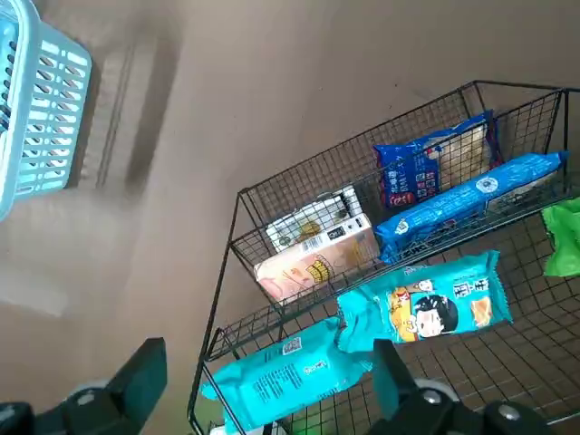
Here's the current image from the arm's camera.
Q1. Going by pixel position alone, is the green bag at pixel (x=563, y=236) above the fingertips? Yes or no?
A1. yes

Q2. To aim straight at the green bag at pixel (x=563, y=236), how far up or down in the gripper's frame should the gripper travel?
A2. up 0.033 m

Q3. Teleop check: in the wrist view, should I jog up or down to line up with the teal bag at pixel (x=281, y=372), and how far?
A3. down 0.069 m

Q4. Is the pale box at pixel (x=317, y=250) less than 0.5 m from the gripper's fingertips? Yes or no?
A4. yes

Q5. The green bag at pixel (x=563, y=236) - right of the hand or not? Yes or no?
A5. yes

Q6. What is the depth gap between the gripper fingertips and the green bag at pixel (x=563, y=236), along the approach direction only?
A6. ~0.086 m

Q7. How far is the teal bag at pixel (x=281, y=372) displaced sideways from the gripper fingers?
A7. right 0.001 m

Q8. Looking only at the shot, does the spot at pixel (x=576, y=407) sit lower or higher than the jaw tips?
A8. lower

